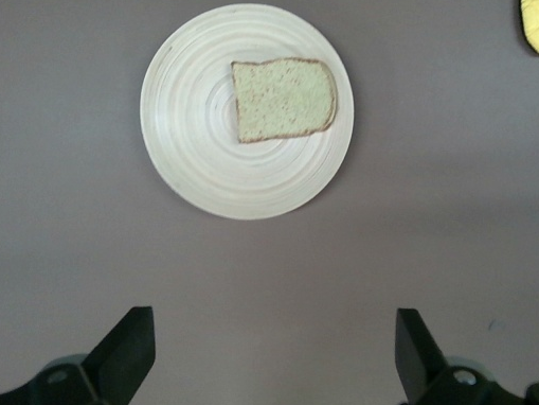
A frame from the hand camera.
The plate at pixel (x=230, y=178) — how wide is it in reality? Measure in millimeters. Approximately 301 mm.
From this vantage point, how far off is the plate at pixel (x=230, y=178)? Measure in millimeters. Approximately 608 mm.
